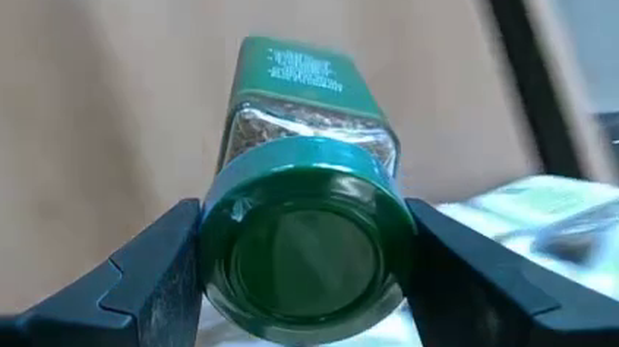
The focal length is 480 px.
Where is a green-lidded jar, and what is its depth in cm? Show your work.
Position in the image: (302, 210)
Opposite edges: (215, 175), (415, 224)
Size in pixels = √((415 - 215)² + (224 - 175)²) = 206 px
Physical size ≈ 3.8 cm
Depth = focal length · physical size / size in pixels = 480 · 3.8 / 206 = 8.9 cm
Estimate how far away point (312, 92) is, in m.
0.120
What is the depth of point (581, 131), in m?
0.273
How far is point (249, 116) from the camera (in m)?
0.108
